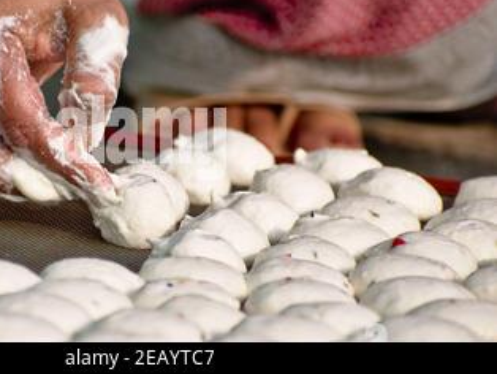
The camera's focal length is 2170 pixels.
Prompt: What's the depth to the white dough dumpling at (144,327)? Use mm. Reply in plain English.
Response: The white dough dumpling at (144,327) sits 842 millimetres from the camera.

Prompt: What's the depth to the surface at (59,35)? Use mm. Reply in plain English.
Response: The surface at (59,35) sits 1008 millimetres from the camera.

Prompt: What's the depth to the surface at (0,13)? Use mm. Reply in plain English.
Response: The surface at (0,13) sits 991 millimetres from the camera.

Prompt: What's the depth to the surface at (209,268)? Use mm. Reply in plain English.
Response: The surface at (209,268) sits 924 millimetres from the camera.

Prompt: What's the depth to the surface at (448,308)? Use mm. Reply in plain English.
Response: The surface at (448,308) sits 880 millimetres from the camera.

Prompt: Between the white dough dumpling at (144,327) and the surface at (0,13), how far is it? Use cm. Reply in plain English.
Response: The distance from the surface at (0,13) to the white dough dumpling at (144,327) is 20.9 centimetres.

